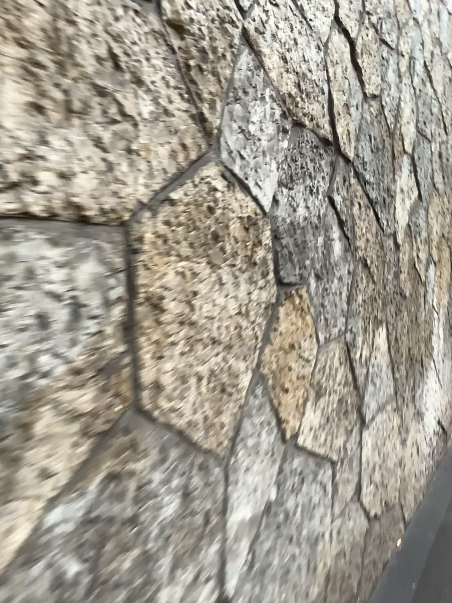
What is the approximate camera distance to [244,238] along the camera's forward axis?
3.90 feet

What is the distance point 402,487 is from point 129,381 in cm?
210

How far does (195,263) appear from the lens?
3.35 feet

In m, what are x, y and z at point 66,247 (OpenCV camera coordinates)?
(-0.24, -0.07, 0.74)

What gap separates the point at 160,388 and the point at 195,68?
0.64 metres

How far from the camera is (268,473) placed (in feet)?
4.30

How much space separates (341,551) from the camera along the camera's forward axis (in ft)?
5.81

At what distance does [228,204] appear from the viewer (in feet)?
3.69

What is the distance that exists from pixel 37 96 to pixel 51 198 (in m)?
0.14

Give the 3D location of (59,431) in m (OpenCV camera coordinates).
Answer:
(-0.25, 0.20, 0.74)

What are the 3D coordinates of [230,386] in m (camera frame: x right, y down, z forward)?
(0.01, 0.21, 1.15)

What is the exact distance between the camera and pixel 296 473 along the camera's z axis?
146 centimetres

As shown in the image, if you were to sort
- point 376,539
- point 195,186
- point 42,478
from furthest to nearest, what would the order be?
point 376,539, point 195,186, point 42,478

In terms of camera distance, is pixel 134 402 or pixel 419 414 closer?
pixel 134 402

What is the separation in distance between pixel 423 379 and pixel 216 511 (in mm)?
1940

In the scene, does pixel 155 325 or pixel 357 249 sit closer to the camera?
pixel 155 325

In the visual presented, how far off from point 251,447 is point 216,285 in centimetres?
44

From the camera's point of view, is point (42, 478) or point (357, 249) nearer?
point (42, 478)

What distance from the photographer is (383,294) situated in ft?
6.93

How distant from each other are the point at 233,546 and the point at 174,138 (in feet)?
2.99

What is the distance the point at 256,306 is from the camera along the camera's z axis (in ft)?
4.06

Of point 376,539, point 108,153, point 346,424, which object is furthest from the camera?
point 376,539

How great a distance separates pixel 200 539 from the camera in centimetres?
104
